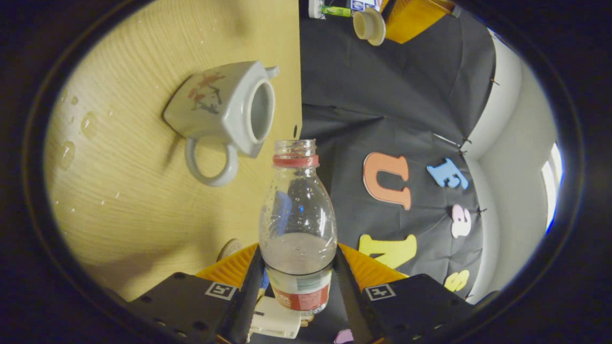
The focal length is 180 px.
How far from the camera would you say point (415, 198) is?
0.802m

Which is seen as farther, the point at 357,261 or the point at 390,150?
the point at 390,150

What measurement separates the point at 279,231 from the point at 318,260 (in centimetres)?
3.5

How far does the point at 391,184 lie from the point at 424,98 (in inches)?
29.83

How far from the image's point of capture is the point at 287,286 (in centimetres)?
10.4

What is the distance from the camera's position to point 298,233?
0.101 meters

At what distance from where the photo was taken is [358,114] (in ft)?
3.466

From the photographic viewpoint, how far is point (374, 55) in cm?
72.6

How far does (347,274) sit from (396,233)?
2.477 ft

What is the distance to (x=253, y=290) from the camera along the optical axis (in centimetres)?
7.8

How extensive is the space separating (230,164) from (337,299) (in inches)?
28.26

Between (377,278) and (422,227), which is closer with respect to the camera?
(377,278)

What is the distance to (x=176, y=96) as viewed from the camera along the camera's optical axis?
95 millimetres

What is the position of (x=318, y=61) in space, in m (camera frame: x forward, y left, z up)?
(0.806, -0.080, 0.728)

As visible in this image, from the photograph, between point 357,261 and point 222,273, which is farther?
point 357,261

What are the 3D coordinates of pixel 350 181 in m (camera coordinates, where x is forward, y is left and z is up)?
(0.797, -0.209, -0.054)

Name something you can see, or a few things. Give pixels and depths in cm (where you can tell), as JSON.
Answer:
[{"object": "clear water bottle", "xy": [297, 214]}, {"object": "teapot lid", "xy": [369, 25]}, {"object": "white teapot", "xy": [225, 107], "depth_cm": 8.5}, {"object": "wooden table", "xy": [133, 198]}]

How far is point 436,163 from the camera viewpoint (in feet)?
3.208
